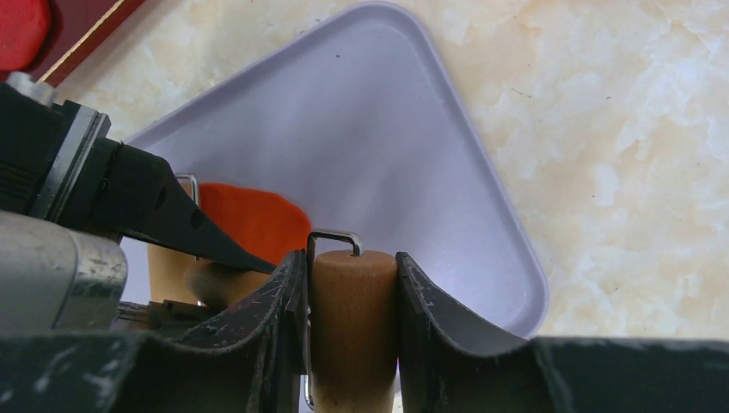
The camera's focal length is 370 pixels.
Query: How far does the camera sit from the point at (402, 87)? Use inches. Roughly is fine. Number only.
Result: 9
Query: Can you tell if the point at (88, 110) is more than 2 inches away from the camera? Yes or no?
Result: yes
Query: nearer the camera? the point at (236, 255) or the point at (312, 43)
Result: point at (236, 255)
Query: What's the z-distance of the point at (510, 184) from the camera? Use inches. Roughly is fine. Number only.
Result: 9
